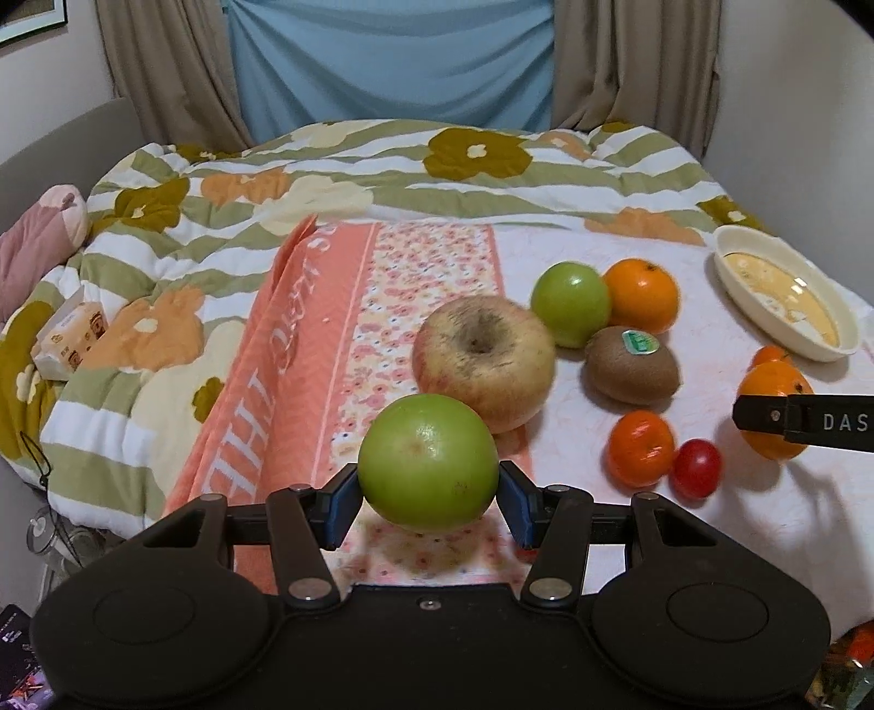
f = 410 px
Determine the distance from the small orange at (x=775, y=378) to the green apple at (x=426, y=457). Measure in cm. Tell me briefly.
Straight line: 19.1 cm.
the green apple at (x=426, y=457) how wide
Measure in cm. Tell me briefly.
Around 4.7 cm across.
